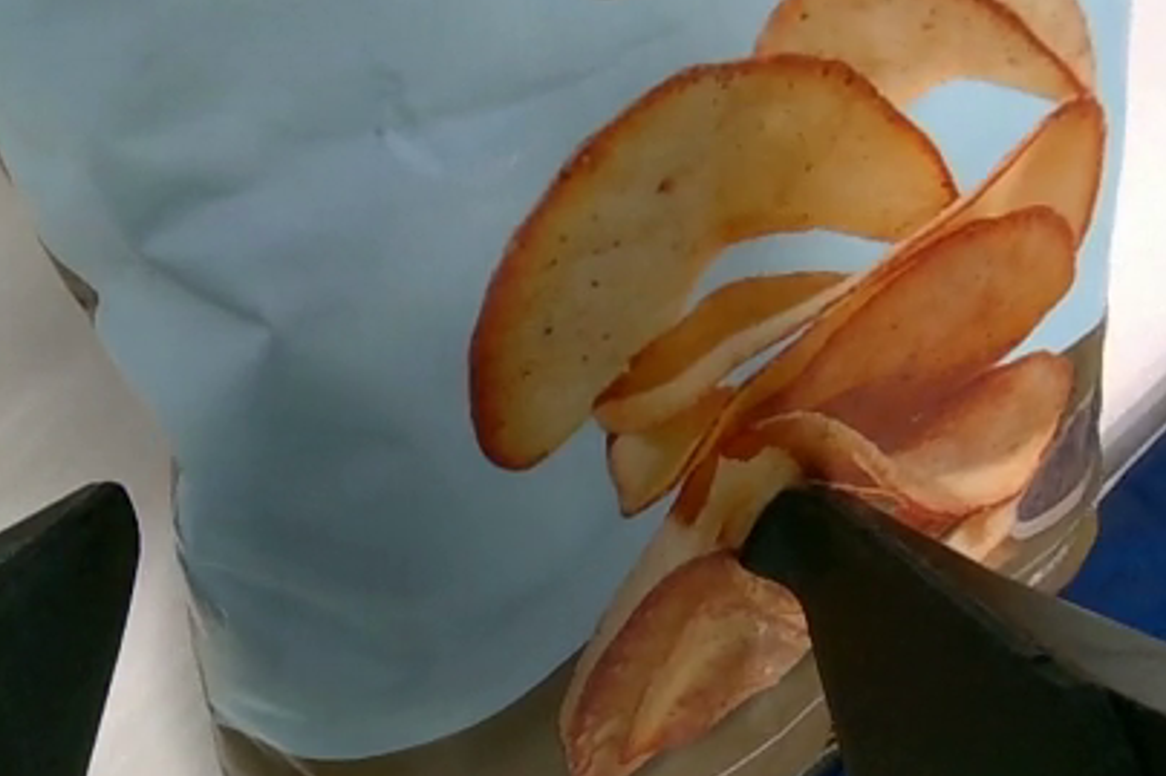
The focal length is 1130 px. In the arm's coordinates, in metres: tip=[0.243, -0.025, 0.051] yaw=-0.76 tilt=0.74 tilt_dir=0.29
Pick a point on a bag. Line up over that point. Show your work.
Bag: at (558, 102)
Spot straight below the gripper: (469, 519)
Error right in the image ~ -0.008 m (measured parallel to the ground, though from here the point appears right of the landing spot)
Error up in the image ~ 0.055 m
Image right, in the arm's axes = (cos(yaw), sin(yaw)) = (cos(-0.76), sin(-0.76)) = (0.725, -0.689)
Image up, in the arm's axes = (-sin(yaw), cos(yaw)) = (0.689, 0.725)
Move = error right * image right + error up * image up = -0.008 * (0.725, -0.689) + 0.055 * (0.689, 0.725) = (0.032, 0.045) m
Goal = tip + move = (0.243, -0.025) + (0.032, 0.045) = (0.275, 0.020) m
Distance to move = sqrt(0.032**2 + 0.045**2) = 0.055 m
Lined up already (within 0.02 m)? 0.055 >= 0.02, so no
